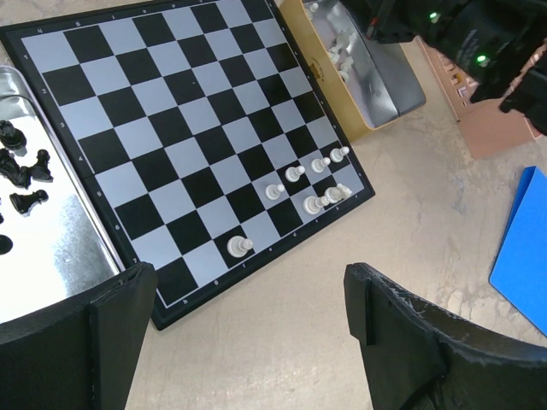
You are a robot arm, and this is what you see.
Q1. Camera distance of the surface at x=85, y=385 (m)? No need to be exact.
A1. Depth: 0.09 m.

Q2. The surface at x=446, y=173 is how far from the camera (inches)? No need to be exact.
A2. Looks like 21 in.

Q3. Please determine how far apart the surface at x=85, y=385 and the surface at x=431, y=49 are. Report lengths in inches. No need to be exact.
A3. Around 24 in, point to point.

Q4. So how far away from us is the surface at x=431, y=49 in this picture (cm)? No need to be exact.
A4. 55 cm or so.

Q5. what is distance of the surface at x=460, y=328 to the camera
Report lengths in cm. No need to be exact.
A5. About 8 cm.

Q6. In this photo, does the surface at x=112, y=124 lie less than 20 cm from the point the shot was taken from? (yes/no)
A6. no

